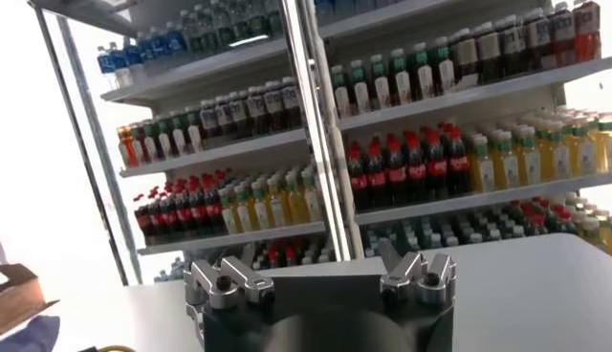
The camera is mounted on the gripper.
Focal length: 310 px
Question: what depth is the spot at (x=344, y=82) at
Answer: Its depth is about 116.9 cm.

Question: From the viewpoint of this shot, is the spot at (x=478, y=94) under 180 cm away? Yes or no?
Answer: yes

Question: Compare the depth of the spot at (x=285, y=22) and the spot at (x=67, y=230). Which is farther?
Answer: It would be the spot at (x=67, y=230).

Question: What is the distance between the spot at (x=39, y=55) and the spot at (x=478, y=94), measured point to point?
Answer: They're about 252.8 cm apart.

